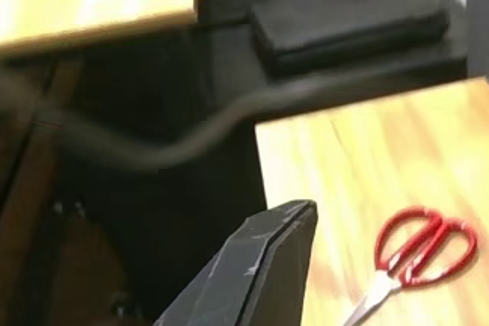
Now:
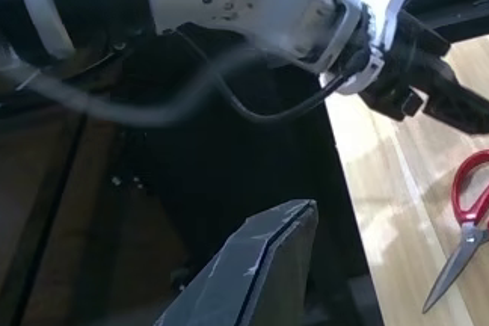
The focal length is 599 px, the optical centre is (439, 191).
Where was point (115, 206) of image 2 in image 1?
[56, 225]
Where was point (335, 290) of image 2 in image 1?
hidden
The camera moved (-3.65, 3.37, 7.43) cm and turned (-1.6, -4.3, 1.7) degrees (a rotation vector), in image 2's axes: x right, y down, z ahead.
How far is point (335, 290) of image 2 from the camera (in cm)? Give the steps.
Match in image 1: hidden, so can't triangulate
Depth by eye ≈ 98.4 cm
